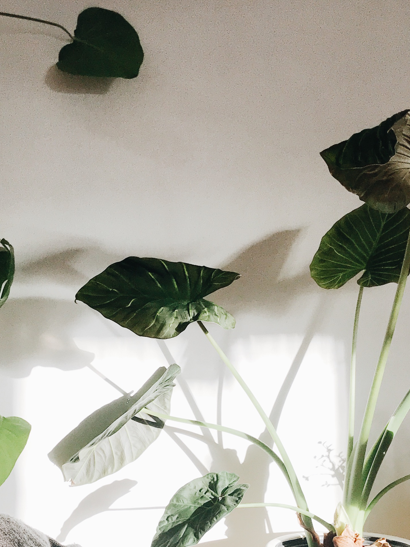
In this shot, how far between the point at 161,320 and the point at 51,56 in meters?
0.70

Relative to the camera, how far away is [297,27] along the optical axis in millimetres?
1695

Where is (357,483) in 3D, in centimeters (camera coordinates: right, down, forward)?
(28, 39, 135)

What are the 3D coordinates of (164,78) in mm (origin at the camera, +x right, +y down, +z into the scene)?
(-89, -412, 1675)

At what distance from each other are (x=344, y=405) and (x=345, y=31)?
0.80m

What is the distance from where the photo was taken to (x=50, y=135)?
5.42 feet

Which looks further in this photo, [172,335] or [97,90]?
[97,90]

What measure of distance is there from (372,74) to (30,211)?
31.3 inches

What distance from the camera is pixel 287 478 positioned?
1387 mm

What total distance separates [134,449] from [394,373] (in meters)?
0.61

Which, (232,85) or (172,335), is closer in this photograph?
(172,335)

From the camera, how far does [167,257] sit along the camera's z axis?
1626mm

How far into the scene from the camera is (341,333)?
1.62m

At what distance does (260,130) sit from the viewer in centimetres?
167

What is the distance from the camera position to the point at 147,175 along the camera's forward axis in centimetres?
165

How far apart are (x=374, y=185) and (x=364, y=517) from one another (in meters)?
0.61

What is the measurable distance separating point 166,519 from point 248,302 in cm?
54

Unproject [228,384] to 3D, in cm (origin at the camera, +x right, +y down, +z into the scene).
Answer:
(5, 24, 160)

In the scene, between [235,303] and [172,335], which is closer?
[172,335]

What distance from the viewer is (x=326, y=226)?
164 centimetres

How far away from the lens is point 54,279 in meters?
1.62
